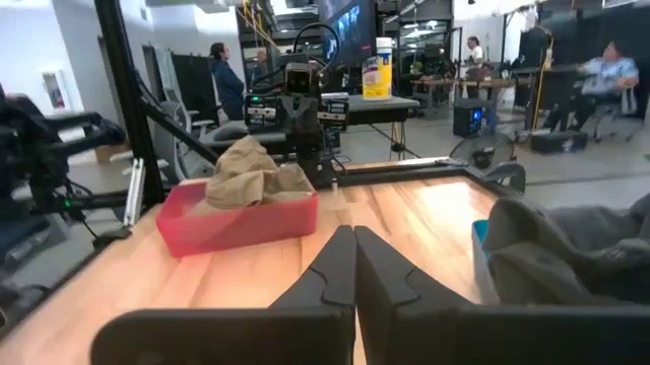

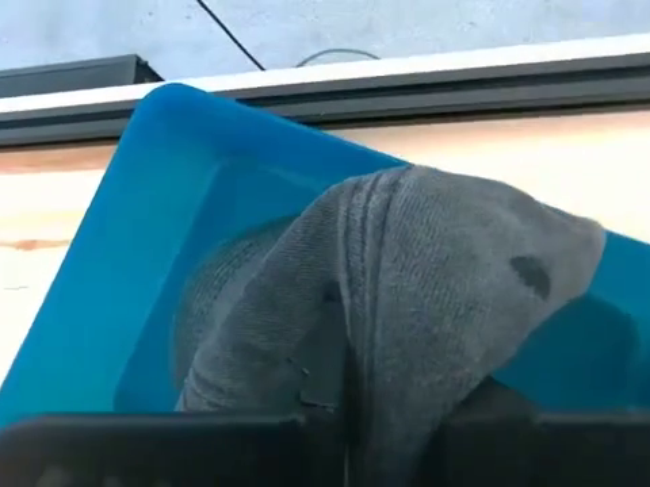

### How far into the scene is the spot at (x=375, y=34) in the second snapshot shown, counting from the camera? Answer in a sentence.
By my estimate, the spot at (x=375, y=34) in the second snapshot shown is 127.2 cm from the camera.

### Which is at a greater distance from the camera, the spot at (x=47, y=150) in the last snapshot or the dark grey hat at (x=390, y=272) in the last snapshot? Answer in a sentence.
For the spot at (x=47, y=150) in the last snapshot versus the dark grey hat at (x=390, y=272) in the last snapshot, the deeper object is the spot at (x=47, y=150) in the last snapshot.

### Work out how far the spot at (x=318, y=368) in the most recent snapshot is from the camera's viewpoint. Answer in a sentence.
The spot at (x=318, y=368) in the most recent snapshot is at a depth of 6.9 cm.

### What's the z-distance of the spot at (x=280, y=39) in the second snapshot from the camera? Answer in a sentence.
Along the camera's viewing axis, the spot at (x=280, y=39) in the second snapshot is 133.5 cm out.

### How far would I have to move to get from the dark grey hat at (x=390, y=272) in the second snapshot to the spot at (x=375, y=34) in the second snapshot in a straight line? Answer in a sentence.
The distance of the dark grey hat at (x=390, y=272) in the second snapshot from the spot at (x=375, y=34) in the second snapshot is about 134.2 cm.

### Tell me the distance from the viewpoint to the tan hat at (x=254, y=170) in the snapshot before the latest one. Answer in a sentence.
The range from the camera to the tan hat at (x=254, y=170) in the snapshot before the latest one is 56.8 cm.

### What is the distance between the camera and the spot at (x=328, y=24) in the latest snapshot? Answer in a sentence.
The spot at (x=328, y=24) in the latest snapshot sits 131.0 cm from the camera.

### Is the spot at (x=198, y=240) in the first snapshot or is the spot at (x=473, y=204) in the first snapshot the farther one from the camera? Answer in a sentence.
Between the spot at (x=473, y=204) in the first snapshot and the spot at (x=198, y=240) in the first snapshot, the one that lies farther from the camera is the spot at (x=473, y=204) in the first snapshot.

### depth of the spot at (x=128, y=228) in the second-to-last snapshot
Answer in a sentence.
Seen from the camera, the spot at (x=128, y=228) in the second-to-last snapshot lies at a depth of 64.3 cm.

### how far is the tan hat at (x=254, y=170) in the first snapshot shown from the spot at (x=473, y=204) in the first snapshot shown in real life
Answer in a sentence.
The actual distance between the spot at (x=473, y=204) in the first snapshot shown and the tan hat at (x=254, y=170) in the first snapshot shown is close to 41.7 cm.

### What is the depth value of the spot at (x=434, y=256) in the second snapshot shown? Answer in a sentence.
By my estimate, the spot at (x=434, y=256) in the second snapshot shown is 8.5 cm from the camera.

